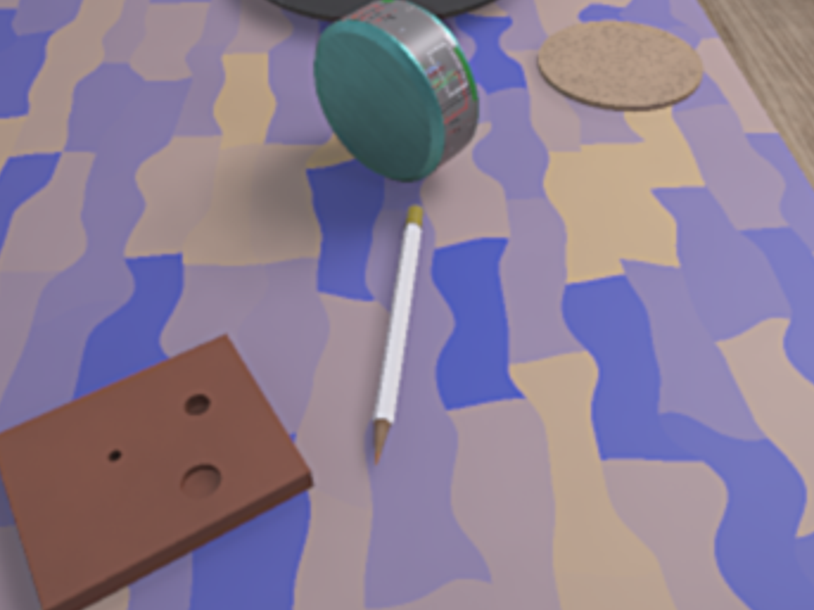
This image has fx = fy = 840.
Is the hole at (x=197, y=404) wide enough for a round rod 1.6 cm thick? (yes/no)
No.
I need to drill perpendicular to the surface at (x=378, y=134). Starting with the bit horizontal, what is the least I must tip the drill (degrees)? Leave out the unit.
0
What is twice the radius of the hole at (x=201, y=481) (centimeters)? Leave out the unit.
1.4
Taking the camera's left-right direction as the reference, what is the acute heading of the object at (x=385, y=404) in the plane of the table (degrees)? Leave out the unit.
84
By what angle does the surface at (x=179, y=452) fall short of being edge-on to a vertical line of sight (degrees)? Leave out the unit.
90
